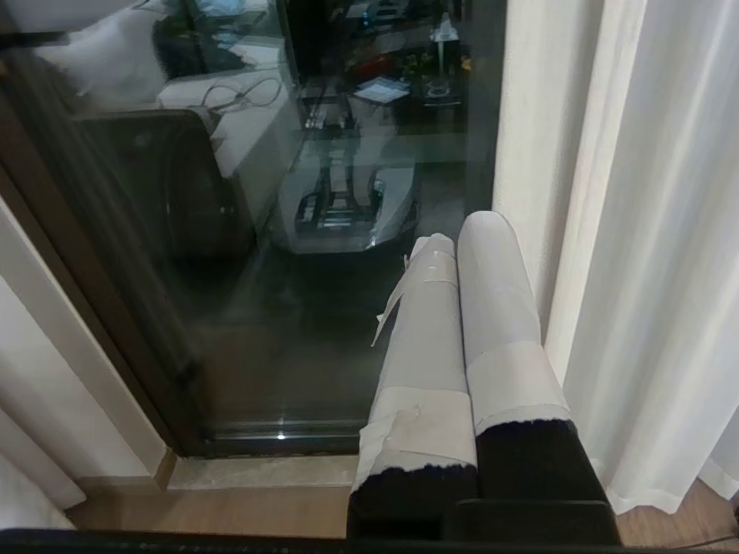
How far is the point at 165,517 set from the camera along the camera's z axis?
1249 millimetres

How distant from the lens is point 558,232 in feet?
2.091

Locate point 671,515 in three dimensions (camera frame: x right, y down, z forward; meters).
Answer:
(0.699, 0.554, 1.070)

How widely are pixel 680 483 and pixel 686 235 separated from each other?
23.85 inches

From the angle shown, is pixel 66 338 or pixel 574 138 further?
pixel 66 338

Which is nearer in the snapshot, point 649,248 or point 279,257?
point 649,248

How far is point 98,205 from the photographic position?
90.6 centimetres

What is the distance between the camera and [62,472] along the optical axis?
120.3cm

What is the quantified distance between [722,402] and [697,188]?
0.416 meters

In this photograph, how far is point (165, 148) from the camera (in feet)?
2.725

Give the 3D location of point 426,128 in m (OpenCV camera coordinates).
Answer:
(0.091, -0.230, 0.765)

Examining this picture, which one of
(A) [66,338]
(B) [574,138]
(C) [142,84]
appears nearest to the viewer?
(B) [574,138]

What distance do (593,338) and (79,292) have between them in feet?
3.201

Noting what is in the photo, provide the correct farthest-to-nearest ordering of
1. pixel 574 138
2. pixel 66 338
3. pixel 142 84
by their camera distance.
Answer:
pixel 66 338 → pixel 142 84 → pixel 574 138

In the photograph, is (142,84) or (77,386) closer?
(142,84)

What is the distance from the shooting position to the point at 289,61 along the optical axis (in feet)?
2.372

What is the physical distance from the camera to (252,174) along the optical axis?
2.782 feet

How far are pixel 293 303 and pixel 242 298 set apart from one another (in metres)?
0.104

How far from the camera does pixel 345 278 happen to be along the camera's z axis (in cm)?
97.6

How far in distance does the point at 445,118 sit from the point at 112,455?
1.080 meters

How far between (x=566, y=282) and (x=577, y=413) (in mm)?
471

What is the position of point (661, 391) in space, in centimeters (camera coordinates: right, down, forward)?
(50.5, 19.8, 80.6)

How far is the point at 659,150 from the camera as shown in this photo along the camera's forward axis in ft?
1.995
